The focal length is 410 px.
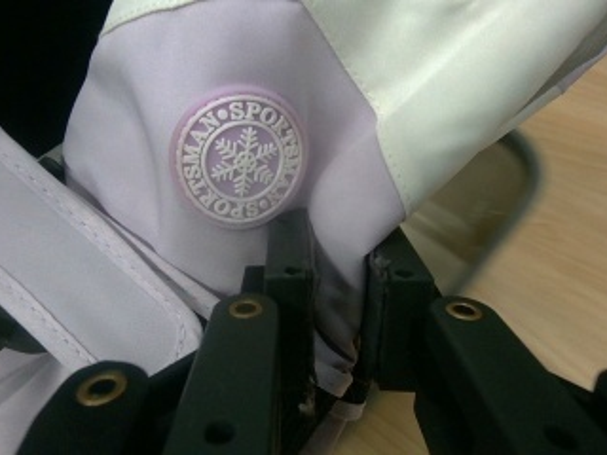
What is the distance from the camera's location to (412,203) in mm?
84

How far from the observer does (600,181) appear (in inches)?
11.16

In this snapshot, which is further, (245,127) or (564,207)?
(564,207)

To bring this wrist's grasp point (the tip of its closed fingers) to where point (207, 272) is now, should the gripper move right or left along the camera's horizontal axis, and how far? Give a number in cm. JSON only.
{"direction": "left", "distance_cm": 2.6}

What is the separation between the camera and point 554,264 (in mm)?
258

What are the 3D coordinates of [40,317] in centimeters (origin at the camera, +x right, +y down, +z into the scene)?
(-5.1, 1.8, 7.8)

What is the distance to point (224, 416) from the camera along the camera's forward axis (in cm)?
4.7

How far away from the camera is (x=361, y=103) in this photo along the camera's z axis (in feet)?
0.274

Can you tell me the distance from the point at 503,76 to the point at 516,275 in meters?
0.210

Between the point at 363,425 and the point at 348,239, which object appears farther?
the point at 363,425

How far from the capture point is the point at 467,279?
0.261m

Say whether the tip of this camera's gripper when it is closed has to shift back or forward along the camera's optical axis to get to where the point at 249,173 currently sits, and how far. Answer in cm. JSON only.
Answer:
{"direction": "back", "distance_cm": 3.0}

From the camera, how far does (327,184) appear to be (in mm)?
87

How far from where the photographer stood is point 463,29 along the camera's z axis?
0.082 metres

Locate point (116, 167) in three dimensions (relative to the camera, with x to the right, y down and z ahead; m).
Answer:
(-0.040, -0.013, 0.086)

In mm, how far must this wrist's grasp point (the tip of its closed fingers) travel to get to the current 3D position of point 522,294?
190

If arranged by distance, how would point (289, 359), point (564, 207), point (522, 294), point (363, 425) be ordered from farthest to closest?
point (564, 207)
point (522, 294)
point (363, 425)
point (289, 359)

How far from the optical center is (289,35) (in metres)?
0.078

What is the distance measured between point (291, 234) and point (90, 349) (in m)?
0.045

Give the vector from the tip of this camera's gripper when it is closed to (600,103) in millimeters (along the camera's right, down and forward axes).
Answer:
(219, -102, 204)

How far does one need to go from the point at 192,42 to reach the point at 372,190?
0.148 ft

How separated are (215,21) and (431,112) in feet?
0.146

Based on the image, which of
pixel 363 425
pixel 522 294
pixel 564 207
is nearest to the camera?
pixel 363 425

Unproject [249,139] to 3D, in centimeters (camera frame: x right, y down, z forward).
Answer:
(-1.1, -1.7, 8.1)

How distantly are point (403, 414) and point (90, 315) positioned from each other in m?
0.196

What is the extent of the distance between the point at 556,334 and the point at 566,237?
2.58 inches
